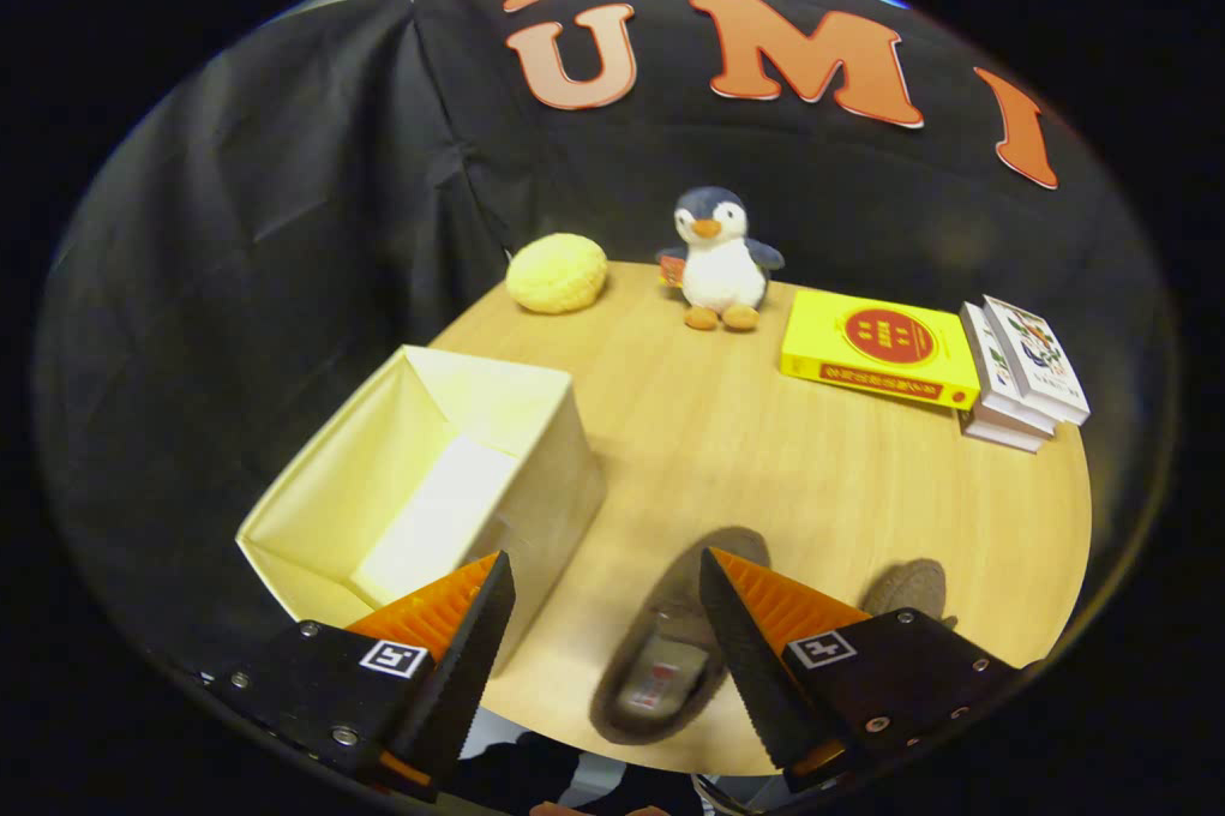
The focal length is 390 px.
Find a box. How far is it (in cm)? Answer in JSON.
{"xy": [445, 475], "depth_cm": 40.6}
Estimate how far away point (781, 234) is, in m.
0.61
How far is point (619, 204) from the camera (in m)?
0.77
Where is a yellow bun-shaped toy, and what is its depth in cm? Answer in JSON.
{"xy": [557, 271], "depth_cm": 56.8}
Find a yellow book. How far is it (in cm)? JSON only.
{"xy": [877, 346], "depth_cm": 39.4}
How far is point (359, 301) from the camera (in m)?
0.83
